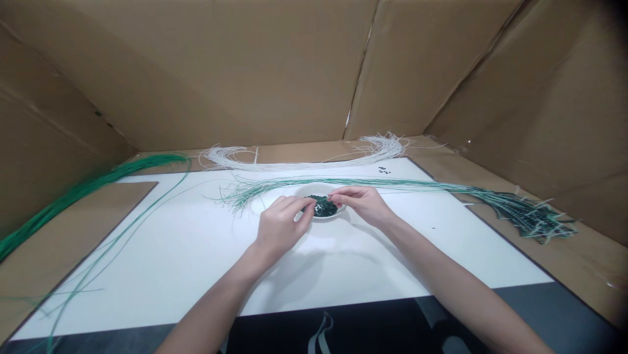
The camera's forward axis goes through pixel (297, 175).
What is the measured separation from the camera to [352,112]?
54.5 cm

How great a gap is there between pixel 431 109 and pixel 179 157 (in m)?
0.92

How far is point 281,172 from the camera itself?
46.7 cm

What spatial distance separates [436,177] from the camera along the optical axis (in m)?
0.43

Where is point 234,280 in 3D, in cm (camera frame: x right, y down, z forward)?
(-7.8, 17.1, 19.1)

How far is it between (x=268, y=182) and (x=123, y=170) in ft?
1.54

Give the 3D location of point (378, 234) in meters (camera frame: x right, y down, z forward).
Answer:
(0.157, 0.150, 0.301)

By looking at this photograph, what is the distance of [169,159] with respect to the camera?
52.9 cm

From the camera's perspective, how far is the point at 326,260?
26.7 centimetres

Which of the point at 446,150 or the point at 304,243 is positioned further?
the point at 446,150

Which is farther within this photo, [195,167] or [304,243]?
[195,167]

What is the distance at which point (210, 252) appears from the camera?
280 millimetres

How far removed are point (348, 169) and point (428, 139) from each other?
435 mm

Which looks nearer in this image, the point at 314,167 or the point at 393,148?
the point at 314,167

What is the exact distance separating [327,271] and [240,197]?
10.26 inches

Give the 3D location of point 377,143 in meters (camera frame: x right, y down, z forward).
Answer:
(0.302, -0.168, 0.589)

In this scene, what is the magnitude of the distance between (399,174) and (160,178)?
705 mm

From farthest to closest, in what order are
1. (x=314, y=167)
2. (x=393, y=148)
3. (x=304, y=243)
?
(x=393, y=148), (x=314, y=167), (x=304, y=243)

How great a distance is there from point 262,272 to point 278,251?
0.127ft

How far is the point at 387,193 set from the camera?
0.39m

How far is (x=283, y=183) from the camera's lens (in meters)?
0.43

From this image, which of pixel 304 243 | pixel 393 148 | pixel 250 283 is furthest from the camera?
pixel 393 148

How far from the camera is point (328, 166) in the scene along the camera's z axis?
1.594 feet
